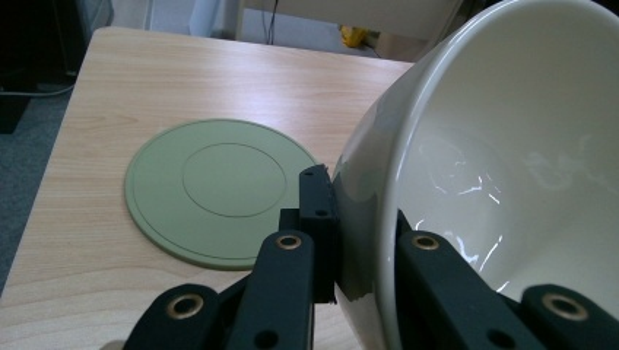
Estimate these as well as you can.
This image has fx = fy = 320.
The actual distance between the spot at (256, 210) and the spot at (361, 43) is close to 95.7 in.
From where the picture was taken, the spot at (451, 225) is about 6.1 in away.
When the spot at (256, 210) and the spot at (377, 22) are compared by camera distance, the farther is the spot at (377, 22).
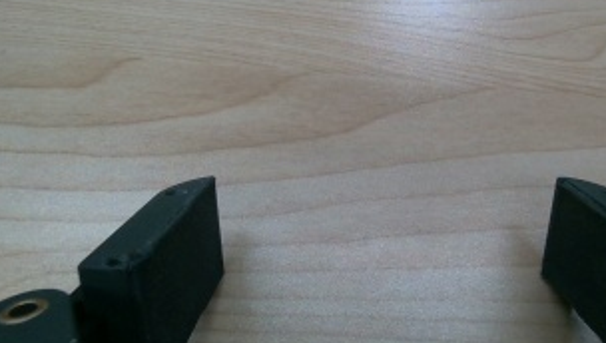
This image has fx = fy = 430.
The actual distance between the spot at (589, 210) and the spot at (238, 134) is close to 3.5 in.
From where the picture was taken, the spot at (268, 38) is about 5.7 in away.
When the spot at (363, 64) and the spot at (589, 210) are compared by camera distance, the farther is the spot at (363, 64).
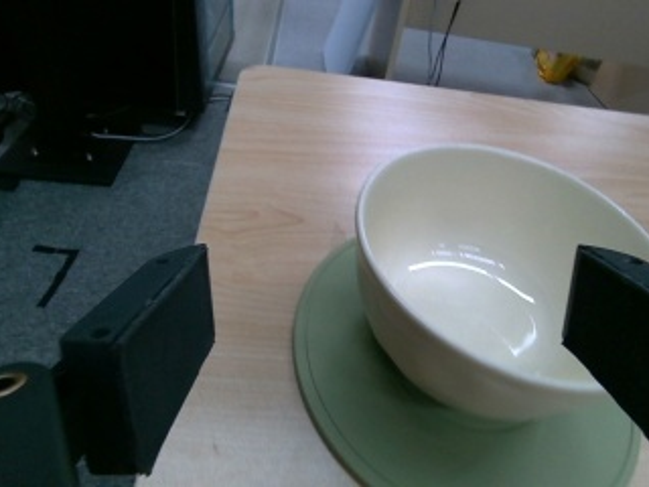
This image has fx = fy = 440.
The actual distance between the spot at (501, 398) and the spot at (132, 244) is close to 40.4 in.
From where the picture was taken, the spot at (199, 297) is about 3.5 in away.
When the spot at (132, 244) and the spot at (501, 398) are compared by camera distance, the farther is the spot at (132, 244).
